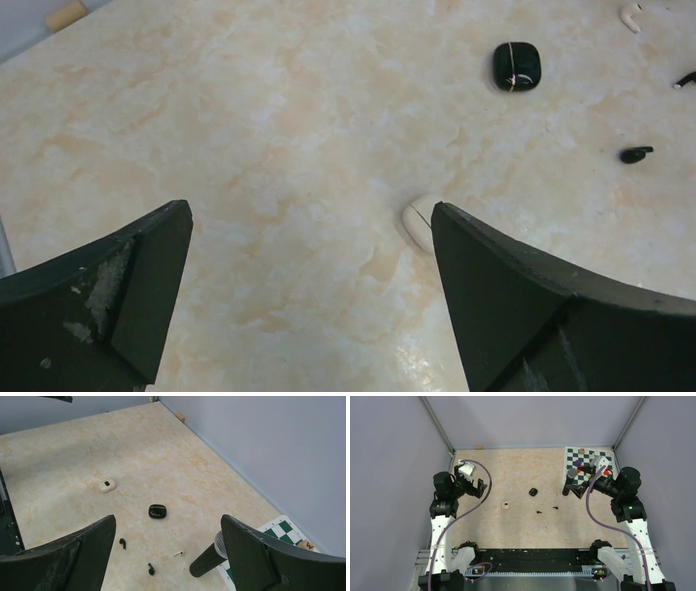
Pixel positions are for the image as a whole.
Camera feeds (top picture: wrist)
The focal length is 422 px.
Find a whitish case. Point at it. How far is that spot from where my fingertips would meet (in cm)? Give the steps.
Where the fingertips would meet: at (307, 215), depth ≈ 14.9 cm
Whitish case: at (418, 218), depth ≈ 37.8 cm
Forward = object depth - fingertip depth = 37.8 - 14.9 = 22.9 cm
Right of the fingertips ≈ 10.0 cm
Down from the fingertips ≈ 3.4 cm
Total distance = √(forward² + right² + down²) = √(22.9² + 10.0² + 3.4²) = 25.2 cm
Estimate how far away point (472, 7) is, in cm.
47.0
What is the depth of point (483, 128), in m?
0.421
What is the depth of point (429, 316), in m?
0.371
